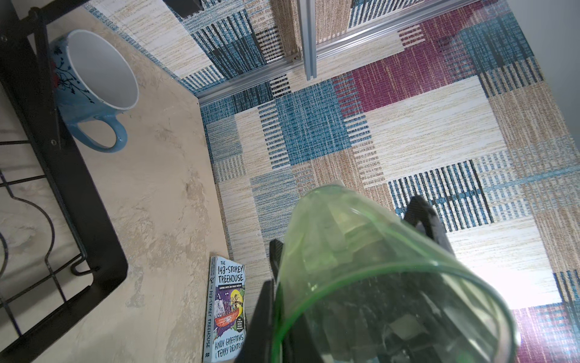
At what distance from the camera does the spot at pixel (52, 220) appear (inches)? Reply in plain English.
It's about 9.0 inches away.

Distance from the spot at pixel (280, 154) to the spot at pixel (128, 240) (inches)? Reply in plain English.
17.5 inches or so.

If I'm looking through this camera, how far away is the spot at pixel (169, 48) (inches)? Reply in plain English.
Around 19.7 inches.

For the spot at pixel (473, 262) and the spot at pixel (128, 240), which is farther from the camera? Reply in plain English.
My answer is the spot at pixel (473, 262).

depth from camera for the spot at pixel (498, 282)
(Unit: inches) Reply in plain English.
Roughly 20.1 inches.

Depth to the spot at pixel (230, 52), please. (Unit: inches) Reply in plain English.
About 22.6 inches.

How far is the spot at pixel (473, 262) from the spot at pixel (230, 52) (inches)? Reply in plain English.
approx 32.9 inches

